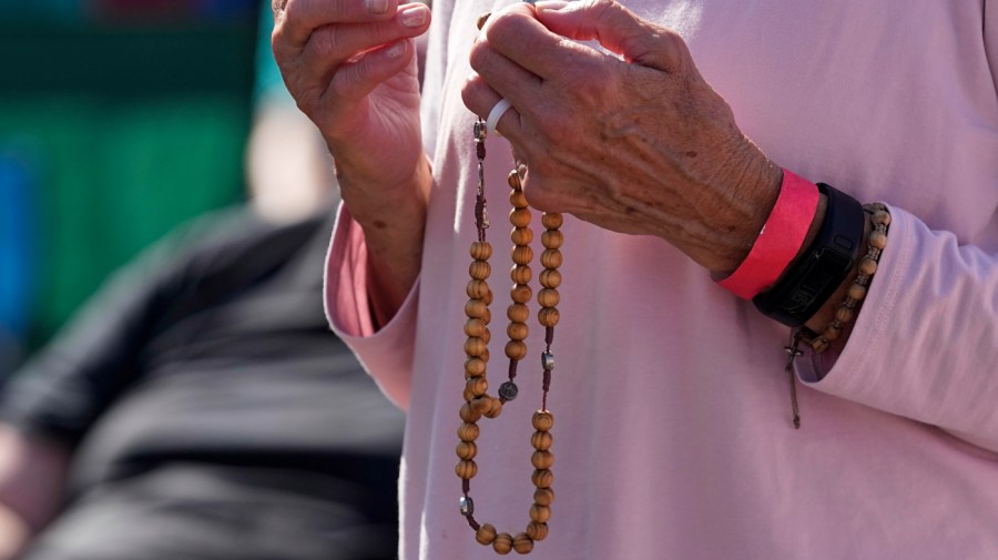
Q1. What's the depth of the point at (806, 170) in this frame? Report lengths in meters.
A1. It's roughly 0.936 m from the lens.

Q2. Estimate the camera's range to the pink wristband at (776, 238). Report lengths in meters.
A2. Close to 0.907 m.

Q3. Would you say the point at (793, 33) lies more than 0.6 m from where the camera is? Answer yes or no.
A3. yes

